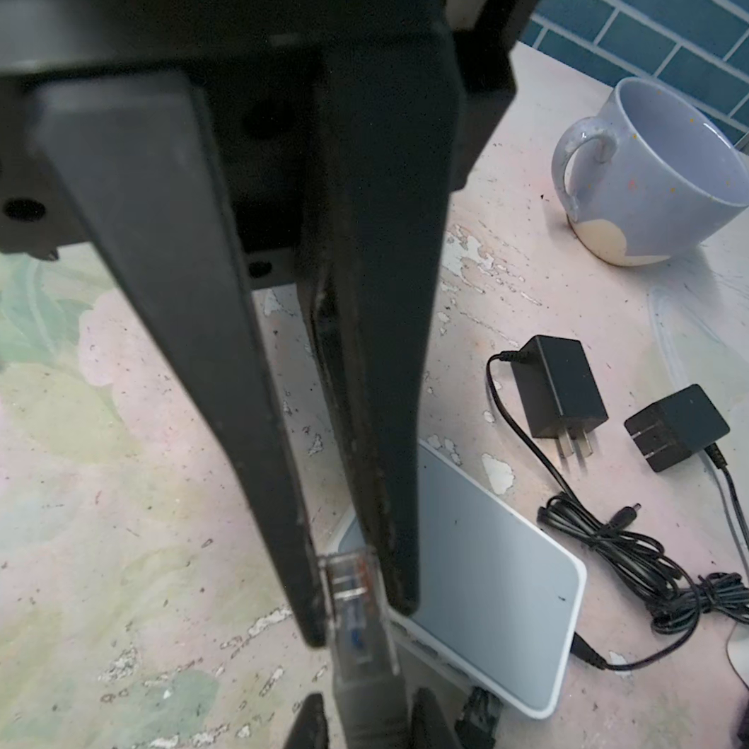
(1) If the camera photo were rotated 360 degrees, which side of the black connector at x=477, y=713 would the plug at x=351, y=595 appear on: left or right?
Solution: Left.
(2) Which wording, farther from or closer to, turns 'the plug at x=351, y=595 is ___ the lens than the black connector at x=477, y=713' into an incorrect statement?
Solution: Farther from.
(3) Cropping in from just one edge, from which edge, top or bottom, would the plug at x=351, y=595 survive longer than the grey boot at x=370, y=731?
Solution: Bottom.
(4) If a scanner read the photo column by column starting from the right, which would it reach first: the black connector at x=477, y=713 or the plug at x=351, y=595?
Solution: The black connector.
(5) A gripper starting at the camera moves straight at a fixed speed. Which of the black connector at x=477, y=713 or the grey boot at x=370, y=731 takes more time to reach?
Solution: The black connector.
